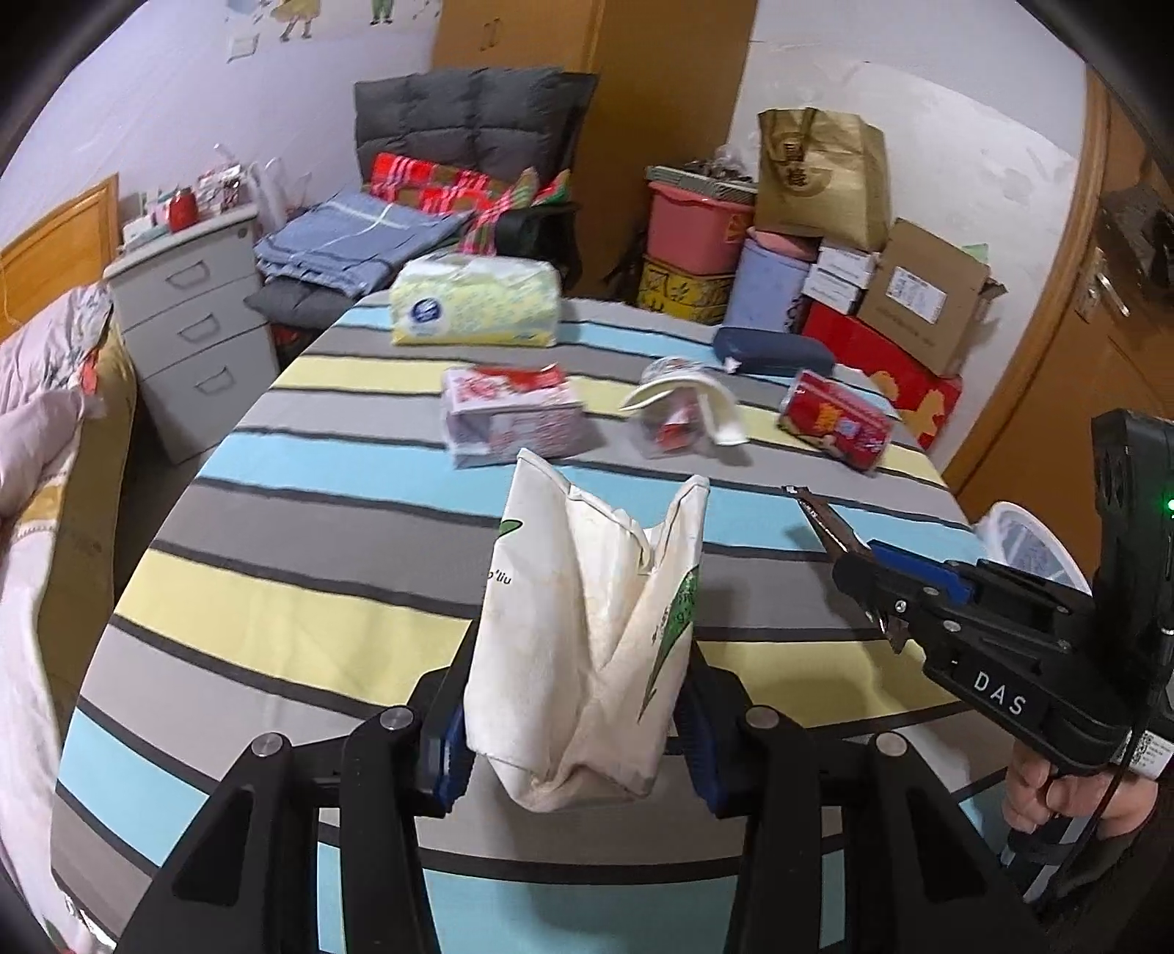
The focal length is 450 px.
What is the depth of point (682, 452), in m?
0.271
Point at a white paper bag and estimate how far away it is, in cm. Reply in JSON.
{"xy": [585, 634], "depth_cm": 9.3}
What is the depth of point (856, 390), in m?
0.402
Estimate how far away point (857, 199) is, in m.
0.581
